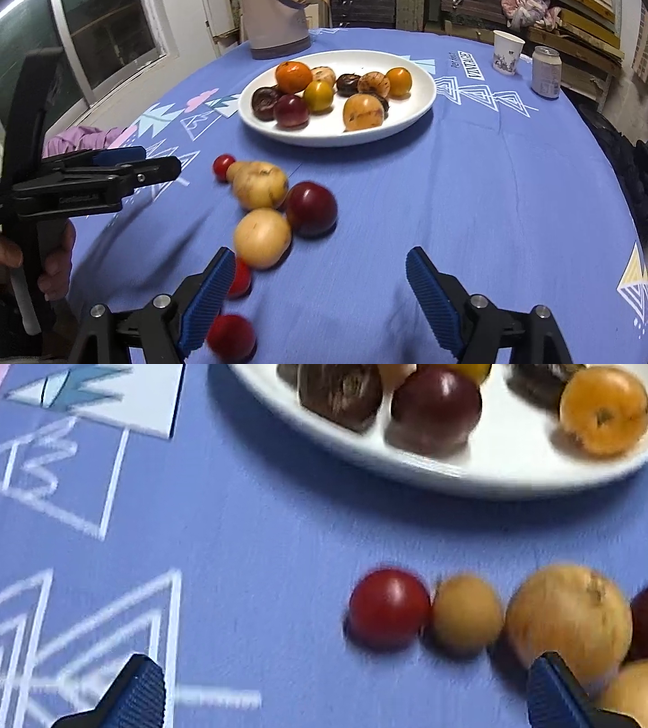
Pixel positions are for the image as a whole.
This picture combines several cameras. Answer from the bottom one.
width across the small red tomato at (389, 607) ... 0.027 m
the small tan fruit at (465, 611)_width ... 0.024 m
